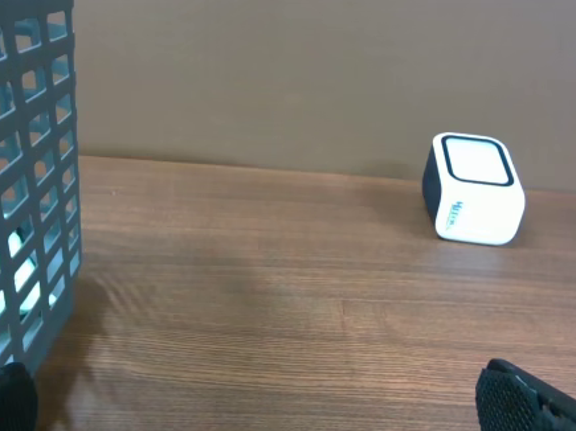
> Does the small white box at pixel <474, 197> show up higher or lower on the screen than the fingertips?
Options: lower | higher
higher
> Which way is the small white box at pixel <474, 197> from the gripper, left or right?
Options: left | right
right
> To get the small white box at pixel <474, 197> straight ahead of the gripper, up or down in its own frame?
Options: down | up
down
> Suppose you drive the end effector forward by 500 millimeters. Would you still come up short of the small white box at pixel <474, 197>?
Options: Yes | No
No
